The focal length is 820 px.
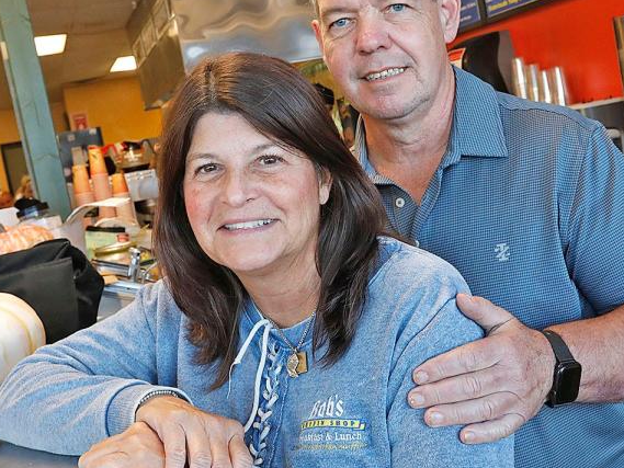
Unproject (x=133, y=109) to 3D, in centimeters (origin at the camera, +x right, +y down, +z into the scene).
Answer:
(-277, -195, 1290)

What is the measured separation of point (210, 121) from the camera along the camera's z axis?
1166mm

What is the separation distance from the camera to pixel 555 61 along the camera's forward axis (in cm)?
379

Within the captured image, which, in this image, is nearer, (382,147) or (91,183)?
(382,147)

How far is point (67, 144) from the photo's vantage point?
5.03m

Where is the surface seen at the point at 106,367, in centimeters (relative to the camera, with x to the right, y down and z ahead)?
(-31, 20, 127)

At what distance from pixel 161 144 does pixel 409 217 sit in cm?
52

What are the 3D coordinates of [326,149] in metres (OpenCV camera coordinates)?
(0.02, -0.12, 1.19)

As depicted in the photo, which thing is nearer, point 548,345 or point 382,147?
point 548,345

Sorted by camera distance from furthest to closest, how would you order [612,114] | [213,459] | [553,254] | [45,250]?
[612,114] → [45,250] → [553,254] → [213,459]

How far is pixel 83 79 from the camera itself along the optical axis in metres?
11.8

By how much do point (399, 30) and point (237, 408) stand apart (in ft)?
2.52

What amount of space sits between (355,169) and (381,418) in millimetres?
392

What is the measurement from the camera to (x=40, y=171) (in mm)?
3690

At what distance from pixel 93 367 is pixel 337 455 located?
1.37ft

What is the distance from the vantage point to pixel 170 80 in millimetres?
5911

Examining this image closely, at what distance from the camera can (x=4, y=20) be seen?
3533 mm

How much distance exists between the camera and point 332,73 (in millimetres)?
1668

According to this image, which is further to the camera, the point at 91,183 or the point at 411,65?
the point at 91,183

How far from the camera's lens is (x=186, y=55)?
5302mm

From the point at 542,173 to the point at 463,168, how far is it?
15 cm

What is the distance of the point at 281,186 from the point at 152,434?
0.38 m

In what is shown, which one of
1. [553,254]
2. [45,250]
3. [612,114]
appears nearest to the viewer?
[553,254]
